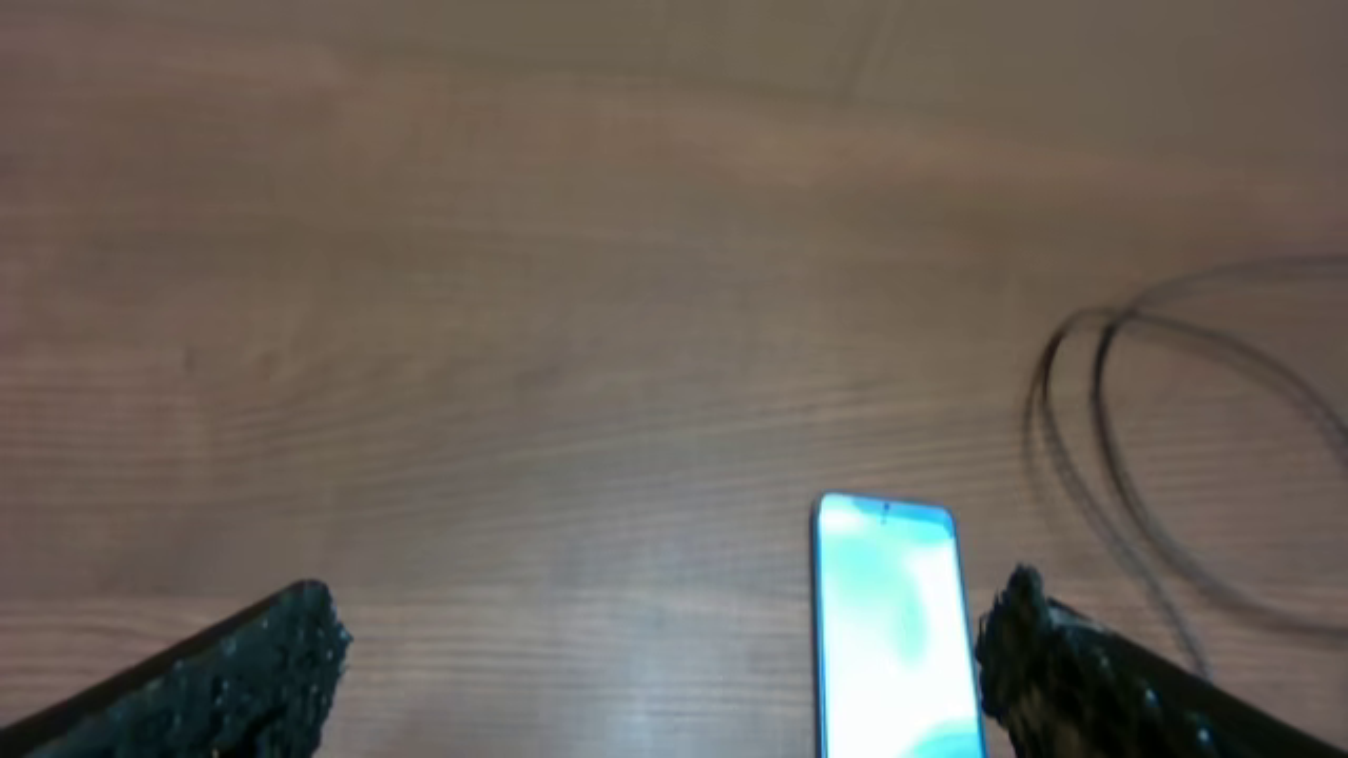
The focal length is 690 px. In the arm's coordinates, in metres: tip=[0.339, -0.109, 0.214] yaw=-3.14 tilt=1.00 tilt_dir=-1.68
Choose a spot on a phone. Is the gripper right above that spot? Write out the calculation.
Phone: at (896, 630)
Going straight down, the gripper lands at: (576, 726)
Gap right in the image ≈ 0.146 m
Gap up in the image ≈ 0.043 m
Image right, in the arm's axes = (cos(yaw), sin(yaw)) = (cos(-3.14), sin(-3.14)) = (-1.000, -0.002)
Image up, in the arm's axes = (-sin(yaw), cos(yaw)) = (0.002, -1.000)
Move = gap right * image right + gap up * image up = 0.146 * (-1.000, -0.002) + 0.043 * (0.002, -1.000) = (-0.146, -0.043) m
Target = tip + move = (0.339, -0.109) + (-0.146, -0.043) = (0.193, -0.152) m
Distance to move = sqrt((-0.146)^2 + (-0.043)^2) = 0.152 m
Lined up (within 0.02 m)? 0.152 >= 0.02, so no
